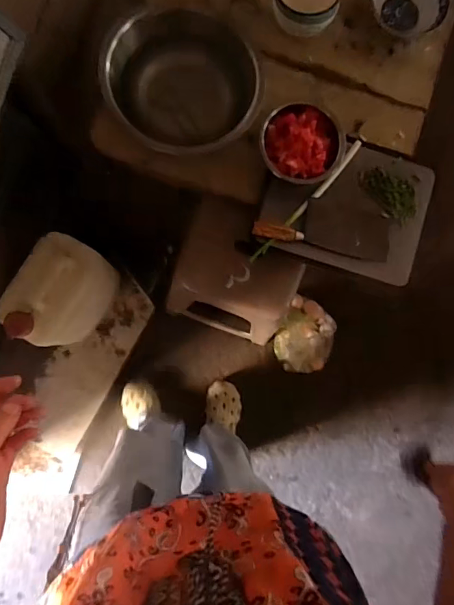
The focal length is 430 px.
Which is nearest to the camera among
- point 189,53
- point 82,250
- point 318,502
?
point 189,53

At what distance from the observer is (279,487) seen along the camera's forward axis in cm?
136.7

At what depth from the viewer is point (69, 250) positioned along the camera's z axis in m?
1.051

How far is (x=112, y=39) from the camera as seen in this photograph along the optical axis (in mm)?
831

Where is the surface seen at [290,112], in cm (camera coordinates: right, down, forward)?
(13.1, -38.9, 88.8)

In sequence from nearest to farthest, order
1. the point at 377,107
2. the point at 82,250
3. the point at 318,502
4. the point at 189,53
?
the point at 189,53 → the point at 377,107 → the point at 82,250 → the point at 318,502

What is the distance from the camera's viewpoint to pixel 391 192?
92.9 cm

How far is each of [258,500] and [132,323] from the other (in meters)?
0.991

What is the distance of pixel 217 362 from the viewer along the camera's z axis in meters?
1.421

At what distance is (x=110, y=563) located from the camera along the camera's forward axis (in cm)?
34.2

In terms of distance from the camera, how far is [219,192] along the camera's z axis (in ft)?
3.153

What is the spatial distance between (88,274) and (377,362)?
0.967m

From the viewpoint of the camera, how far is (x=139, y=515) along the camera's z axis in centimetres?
41.4

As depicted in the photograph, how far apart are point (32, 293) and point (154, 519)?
0.738 metres

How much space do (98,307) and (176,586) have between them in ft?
2.953

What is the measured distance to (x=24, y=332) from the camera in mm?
1036

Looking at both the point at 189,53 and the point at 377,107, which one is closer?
the point at 189,53

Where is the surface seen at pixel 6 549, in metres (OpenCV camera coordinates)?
(-0.669, 0.750, 1.318)

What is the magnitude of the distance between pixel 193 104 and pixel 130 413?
34.76 inches

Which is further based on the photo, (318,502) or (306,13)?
(318,502)

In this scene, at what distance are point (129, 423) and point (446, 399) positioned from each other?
3.358 feet

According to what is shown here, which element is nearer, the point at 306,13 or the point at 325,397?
the point at 306,13

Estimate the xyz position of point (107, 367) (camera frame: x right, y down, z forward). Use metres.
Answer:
(-0.369, 0.200, 1.344)
